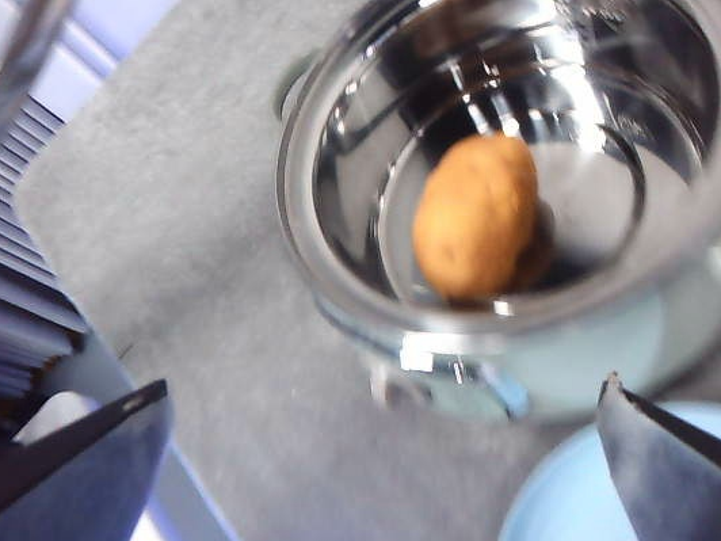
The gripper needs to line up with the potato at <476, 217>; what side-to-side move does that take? right by 4.6cm
